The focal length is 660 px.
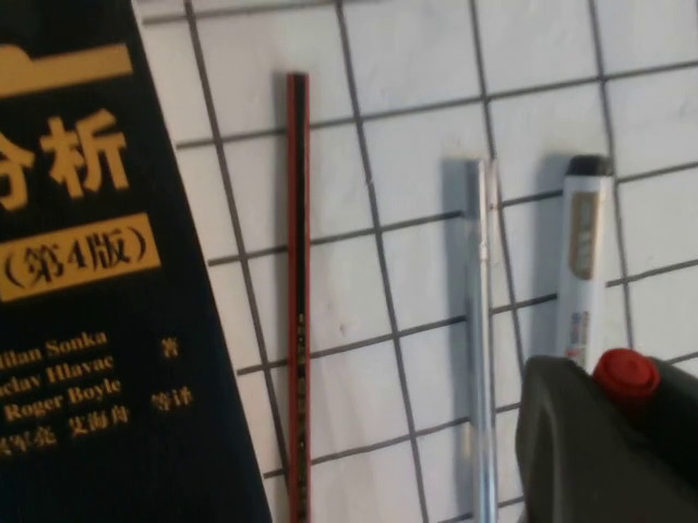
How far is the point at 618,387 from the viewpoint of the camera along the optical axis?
0.105m

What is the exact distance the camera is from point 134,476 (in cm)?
18.3

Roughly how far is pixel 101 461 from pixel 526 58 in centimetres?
19.0

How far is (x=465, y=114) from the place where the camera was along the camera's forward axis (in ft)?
0.760

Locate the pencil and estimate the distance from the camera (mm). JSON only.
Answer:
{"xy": [297, 284], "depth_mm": 225}

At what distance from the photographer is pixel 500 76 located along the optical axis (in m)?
0.233

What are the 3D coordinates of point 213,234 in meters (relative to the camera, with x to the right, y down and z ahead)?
(-0.042, -0.011, 0.216)

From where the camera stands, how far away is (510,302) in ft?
0.805

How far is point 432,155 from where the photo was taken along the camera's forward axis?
0.230 meters

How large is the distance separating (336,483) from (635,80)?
0.185 meters

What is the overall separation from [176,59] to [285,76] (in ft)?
0.112

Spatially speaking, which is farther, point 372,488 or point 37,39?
point 372,488

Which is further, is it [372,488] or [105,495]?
[372,488]

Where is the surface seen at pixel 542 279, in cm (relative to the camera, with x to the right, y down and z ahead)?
(7.4, 0.4, 24.7)

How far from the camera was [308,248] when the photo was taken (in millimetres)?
224

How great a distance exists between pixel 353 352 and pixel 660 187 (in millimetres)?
135

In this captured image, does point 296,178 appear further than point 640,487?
Yes

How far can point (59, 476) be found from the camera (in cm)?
17.8
